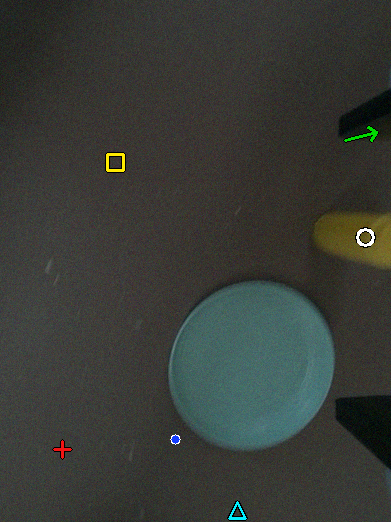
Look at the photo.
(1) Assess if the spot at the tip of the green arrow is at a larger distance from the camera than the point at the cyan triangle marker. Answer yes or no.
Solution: No
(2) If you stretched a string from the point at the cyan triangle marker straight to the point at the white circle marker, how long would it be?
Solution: 0.385 meters
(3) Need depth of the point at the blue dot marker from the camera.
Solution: 0.547 meters
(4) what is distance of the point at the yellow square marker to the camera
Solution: 0.495 meters
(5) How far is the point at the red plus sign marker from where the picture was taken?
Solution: 0.531 meters
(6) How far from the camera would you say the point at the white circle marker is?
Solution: 0.414 meters
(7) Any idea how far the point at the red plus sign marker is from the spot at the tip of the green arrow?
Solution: 0.520 meters
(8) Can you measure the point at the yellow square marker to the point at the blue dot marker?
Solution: 0.340 meters
